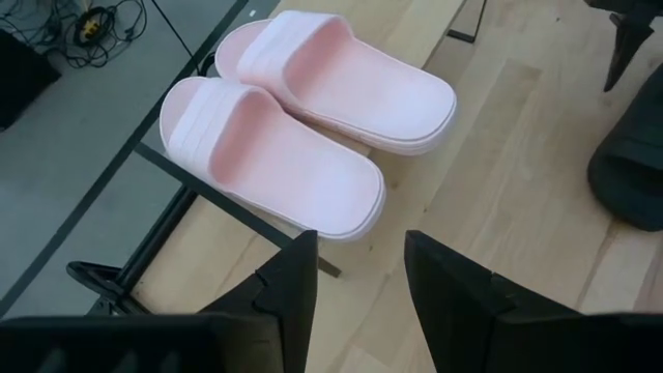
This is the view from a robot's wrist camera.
What would you say the width of the pink slide near (235, 141) is? Roughly is fine.
Answer:
8 centimeters
What's the length of the vector from the black slide near (625, 171) to the pink slide near (235, 141)? Roughly is fine.
Answer:
43 centimeters
